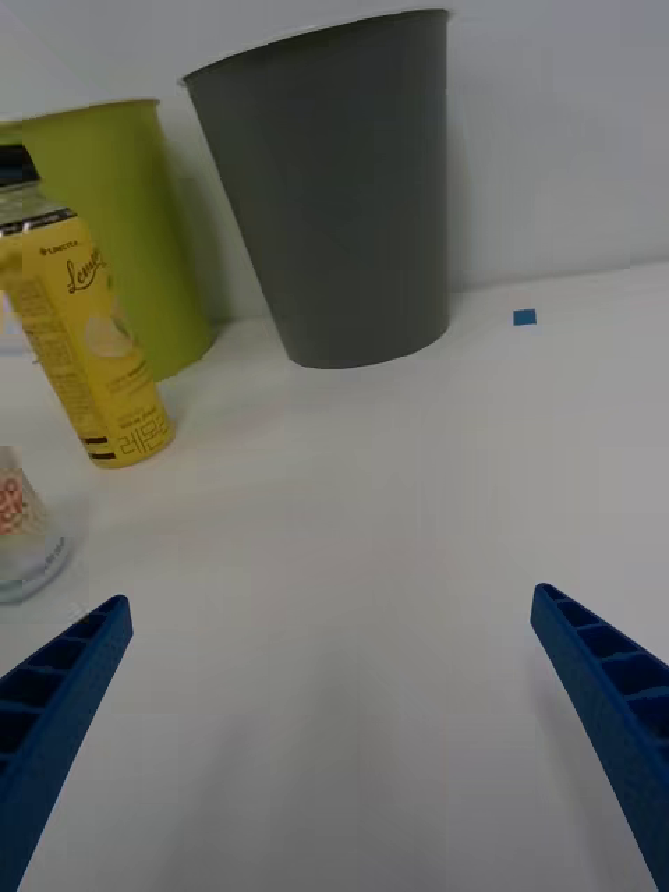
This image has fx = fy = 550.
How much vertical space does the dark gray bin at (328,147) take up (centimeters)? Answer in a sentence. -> As it sits, the dark gray bin at (328,147) is 22.4 cm tall.
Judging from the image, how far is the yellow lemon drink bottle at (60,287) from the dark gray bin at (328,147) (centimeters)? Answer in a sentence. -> Taking depth into account, the yellow lemon drink bottle at (60,287) and the dark gray bin at (328,147) are 19.7 cm apart.
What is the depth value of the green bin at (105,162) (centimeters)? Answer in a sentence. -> The camera is separated from the green bin at (105,162) by 43.6 cm.
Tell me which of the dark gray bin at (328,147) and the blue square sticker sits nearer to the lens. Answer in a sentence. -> Checking the dark gray bin at (328,147) against the blue square sticker, the one with less depth is the dark gray bin.
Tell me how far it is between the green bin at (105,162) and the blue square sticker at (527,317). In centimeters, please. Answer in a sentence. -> The straight-line distance between the green bin at (105,162) and the blue square sticker at (527,317) is 37.6 cm.
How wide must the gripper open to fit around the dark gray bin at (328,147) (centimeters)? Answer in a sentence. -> The estimated width of the dark gray bin at (328,147) is 16.7 cm.
